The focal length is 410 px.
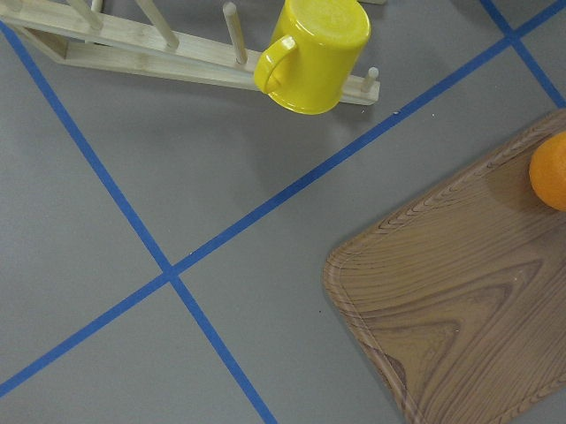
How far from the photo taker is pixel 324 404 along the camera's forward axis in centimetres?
38.6

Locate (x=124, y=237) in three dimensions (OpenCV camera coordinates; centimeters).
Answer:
(-15.2, 2.3, 39.4)

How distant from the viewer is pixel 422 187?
39.3 cm

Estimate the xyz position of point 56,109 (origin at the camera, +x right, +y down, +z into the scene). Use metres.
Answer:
(-0.220, -0.101, 0.398)

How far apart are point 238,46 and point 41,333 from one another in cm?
32.2

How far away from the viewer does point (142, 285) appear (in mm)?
392

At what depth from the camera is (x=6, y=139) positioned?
39.8 centimetres

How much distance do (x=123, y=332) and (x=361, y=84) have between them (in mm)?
322

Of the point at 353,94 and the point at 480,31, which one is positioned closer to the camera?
the point at 353,94

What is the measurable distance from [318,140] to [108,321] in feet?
0.871

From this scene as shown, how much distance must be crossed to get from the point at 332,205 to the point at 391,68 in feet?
0.475

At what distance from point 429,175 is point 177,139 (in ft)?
0.803

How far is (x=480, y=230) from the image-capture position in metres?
0.379

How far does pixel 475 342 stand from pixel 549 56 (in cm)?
28.4

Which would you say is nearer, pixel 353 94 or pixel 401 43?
pixel 353 94

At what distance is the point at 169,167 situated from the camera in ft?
1.298

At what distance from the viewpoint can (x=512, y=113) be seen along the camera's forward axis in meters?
0.395

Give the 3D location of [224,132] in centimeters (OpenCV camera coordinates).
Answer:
(-5.7, -7.9, 39.6)

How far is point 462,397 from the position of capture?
14.87 inches

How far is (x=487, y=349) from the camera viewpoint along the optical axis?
1.240 feet
